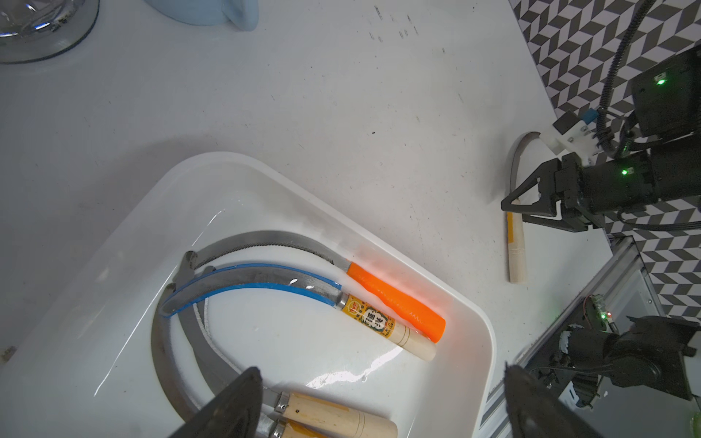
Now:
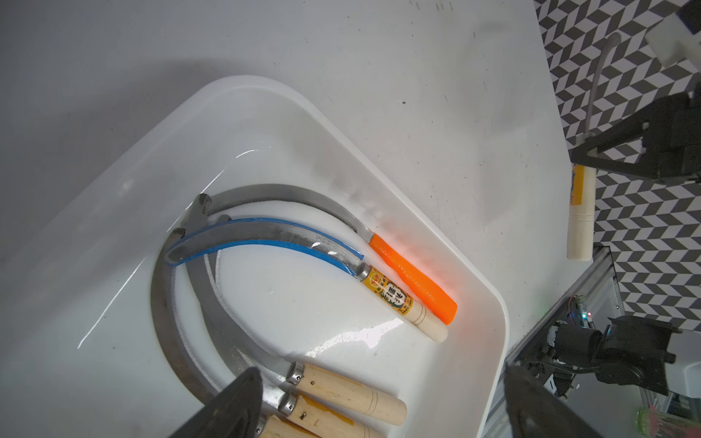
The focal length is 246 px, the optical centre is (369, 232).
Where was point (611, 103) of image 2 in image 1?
[608, 84]
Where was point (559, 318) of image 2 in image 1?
[573, 321]
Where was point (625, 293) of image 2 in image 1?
[659, 285]
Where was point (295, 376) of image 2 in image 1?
[281, 405]
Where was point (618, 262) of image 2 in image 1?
[644, 252]
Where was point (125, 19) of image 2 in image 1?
[116, 118]
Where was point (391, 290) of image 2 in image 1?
[370, 316]
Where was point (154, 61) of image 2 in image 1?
[141, 146]
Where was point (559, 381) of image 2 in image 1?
[581, 390]
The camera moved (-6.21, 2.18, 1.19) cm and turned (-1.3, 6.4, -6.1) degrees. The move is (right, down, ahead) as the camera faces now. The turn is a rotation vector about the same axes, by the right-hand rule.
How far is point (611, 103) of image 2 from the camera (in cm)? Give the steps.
Same point in image 1: (608, 84)
Lens distortion: small, but non-square pixels can throw off triangulation
Depth by eye: about 47.4 cm
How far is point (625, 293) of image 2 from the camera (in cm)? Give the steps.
Same point in image 1: (659, 285)
Lens distortion: small
Corrected for the turn = (659, 285) rotated by (1.3, -6.4, 6.1) degrees = (594, 299)
Disparity in x = 594 - 625 = -31 px
Pixels from centre = 594 - 369 = 225 px
Depth = (focal length * move right - pixels from centre * move ahead) / disparity = (246 * (-6.21) - 225 * 1.19) / (-31) = (-1527.66 - 267.75) / (-31) = -1795.41 / (-31) = 57.9 cm
